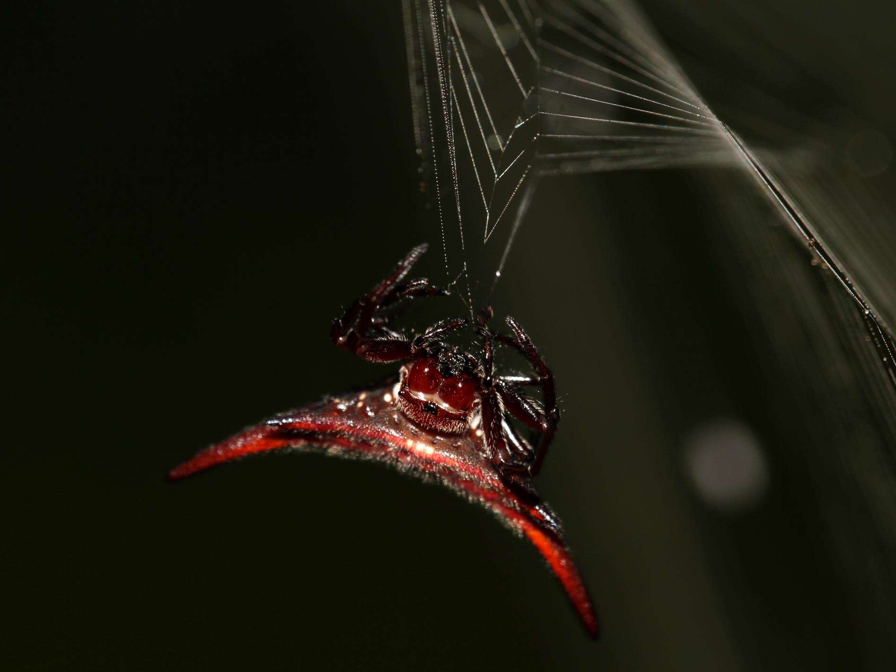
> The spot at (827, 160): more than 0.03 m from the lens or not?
yes
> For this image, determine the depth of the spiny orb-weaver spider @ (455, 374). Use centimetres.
about 3.8 cm
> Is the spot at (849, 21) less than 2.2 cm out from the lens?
no
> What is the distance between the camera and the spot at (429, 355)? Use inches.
about 1.5 in
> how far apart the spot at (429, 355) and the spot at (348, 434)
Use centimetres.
about 0.5 cm
